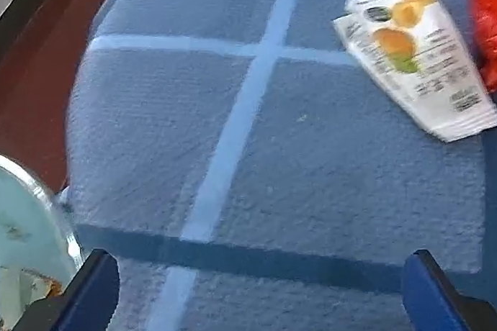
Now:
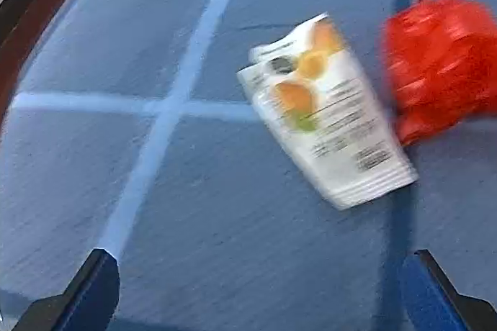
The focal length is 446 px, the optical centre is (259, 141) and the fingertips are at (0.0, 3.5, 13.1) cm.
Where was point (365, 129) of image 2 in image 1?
[459, 74]
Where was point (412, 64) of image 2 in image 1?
out of view
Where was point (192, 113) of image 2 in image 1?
[288, 56]
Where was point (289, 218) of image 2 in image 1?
[396, 151]
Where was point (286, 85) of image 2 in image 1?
[384, 32]
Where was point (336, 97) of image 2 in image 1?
[432, 43]
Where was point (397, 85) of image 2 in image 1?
[486, 36]
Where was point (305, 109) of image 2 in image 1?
[405, 52]
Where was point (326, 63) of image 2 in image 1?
[420, 13]
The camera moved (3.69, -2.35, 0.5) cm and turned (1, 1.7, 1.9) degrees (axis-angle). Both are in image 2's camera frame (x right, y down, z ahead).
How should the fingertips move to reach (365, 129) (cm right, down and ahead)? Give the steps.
Same point in image 1: (459, 74)
Lens distortion: too large to triangulate
Depth by eye ≈ 16.6 cm
Right of the camera = (x - centre x) * depth / focal length = (365 - 259) * 16.6 / 446 = 3.9 cm
Down from the camera = (y - centre y) * depth / focal length = (129 - 141) * 16.6 / 446 = -0.4 cm
From the fingertips = (right, down, depth) - fingertips = (3.9, -0.4, 16.6) - (0.0, 3.5, 13.1) = (3.9, -3.9, 3.5) cm
Would the fingertips close on that exact spot? no
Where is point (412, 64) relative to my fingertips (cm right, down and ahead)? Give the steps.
Same point in image 1: out of view, so can't triangulate
Depth by eye ≈ 16.1 cm
Right of the camera ≈ 5.8 cm
Down from the camera ≈ -2.9 cm
From the fingertips = (right, down, depth) - fingertips = (5.8, -2.9, 16.1) - (0.0, 3.5, 13.1) = (5.8, -6.4, 3.0) cm
Would the fingertips close on that exact spot? no
